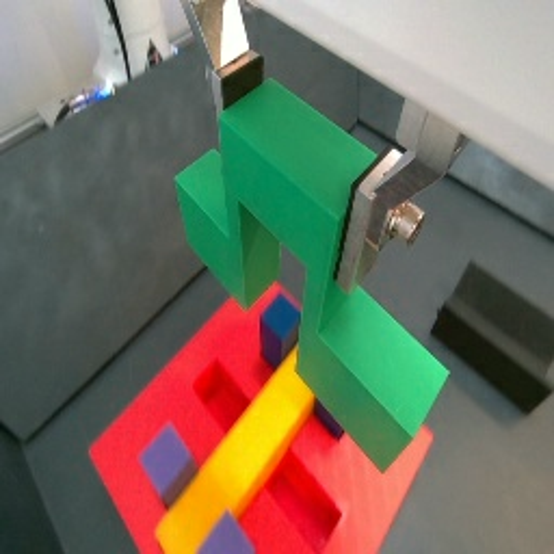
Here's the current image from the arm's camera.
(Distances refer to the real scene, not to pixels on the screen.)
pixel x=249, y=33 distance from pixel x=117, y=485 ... 0.483m
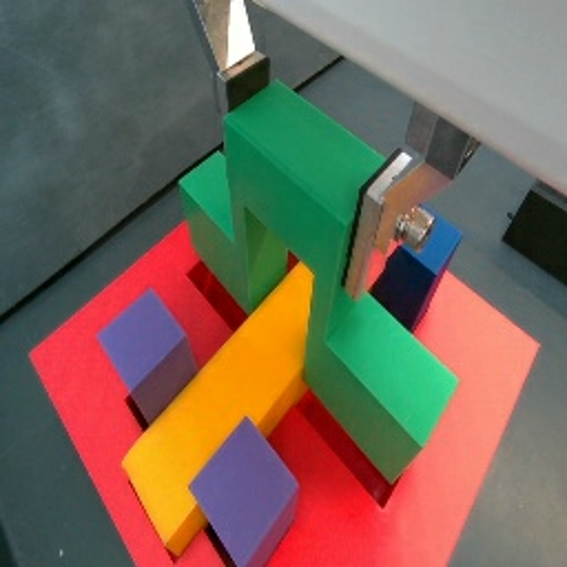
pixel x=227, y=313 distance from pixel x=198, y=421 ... 0.126m
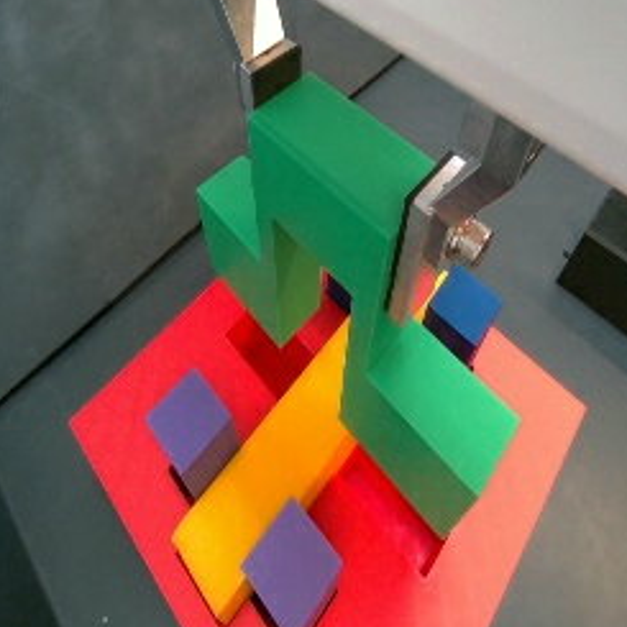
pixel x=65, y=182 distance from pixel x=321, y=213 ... 0.285m
